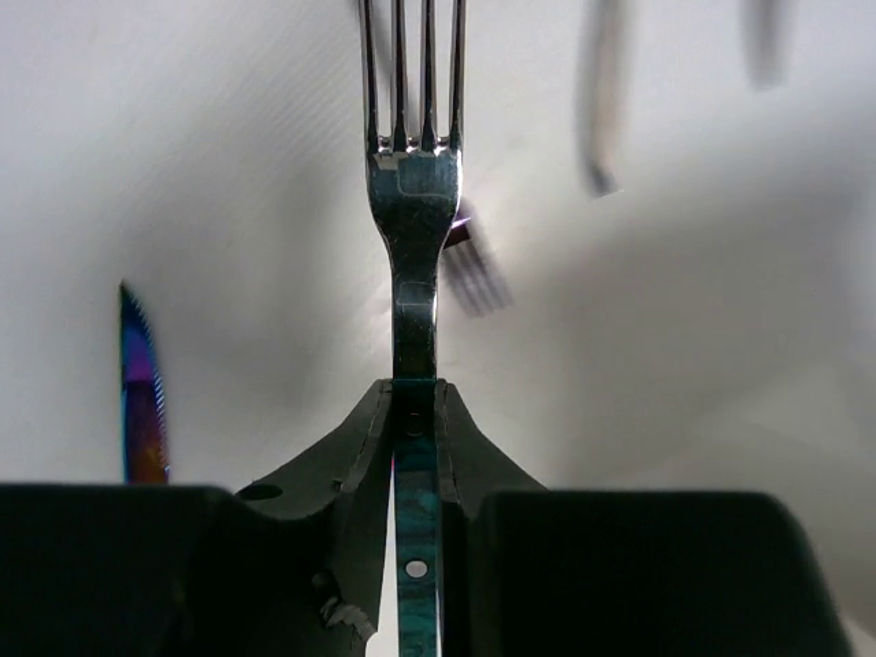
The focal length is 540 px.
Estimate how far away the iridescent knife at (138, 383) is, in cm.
24.9
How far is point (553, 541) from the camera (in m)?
0.032
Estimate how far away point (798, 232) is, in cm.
31.3
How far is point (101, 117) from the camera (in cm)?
23.4
